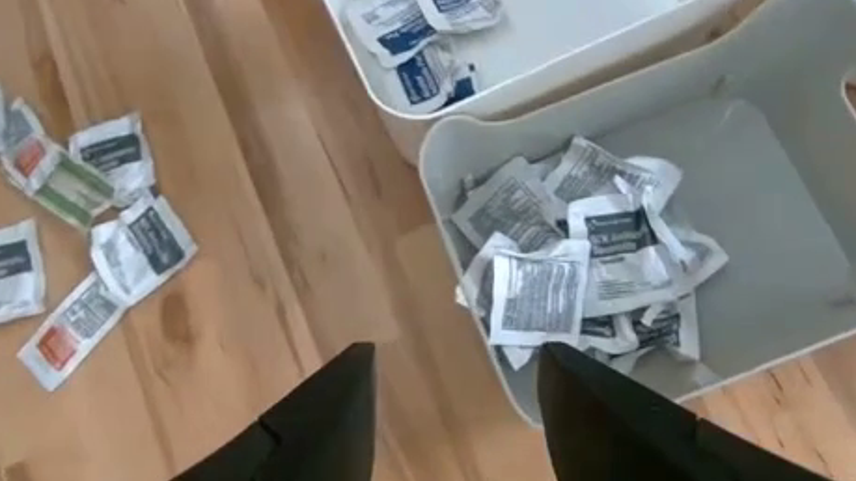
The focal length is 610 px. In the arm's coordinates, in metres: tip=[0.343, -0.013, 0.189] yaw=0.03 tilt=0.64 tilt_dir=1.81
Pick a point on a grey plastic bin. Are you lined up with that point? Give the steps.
Grey plastic bin: pixel (845, 261)
Going straight down, the gripper lands at: (493, 403)
Offset right in the picture ≈ 0.173 m
Offset up in the picture ≈ 0.066 m
Picture right, in the arm's axes = (cos(yaw), sin(yaw)) = (cos(0.03), sin(0.03)) = (1.000, 0.030)
Picture up, in the arm's axes = (-sin(yaw), cos(yaw)) = (-0.030, 1.000)
Move = offset right × picture right + offset up × picture up = 0.173 × (1.000, 0.030) + 0.066 × (-0.030, 1.000) = (0.171, 0.071) m
Goal = tip + move = (0.343, -0.013) + (0.171, 0.071) = (0.514, 0.058) m
Length of the move = √(0.171² + 0.071²) = 0.185 m
Lined up (within 0.02 m)? 0.185 ≥ 0.02, so no
